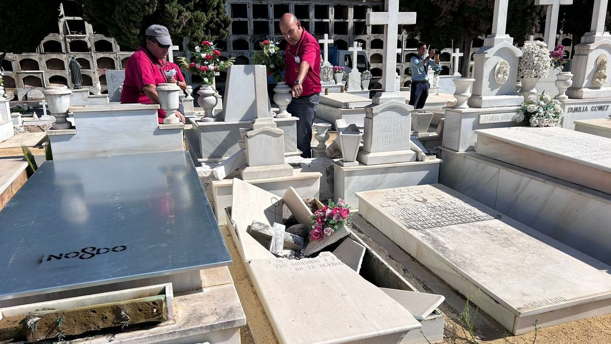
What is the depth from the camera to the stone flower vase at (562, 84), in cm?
564.1
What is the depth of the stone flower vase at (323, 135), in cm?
520.7
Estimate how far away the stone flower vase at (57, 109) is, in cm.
382.0
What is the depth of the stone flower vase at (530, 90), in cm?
517.6
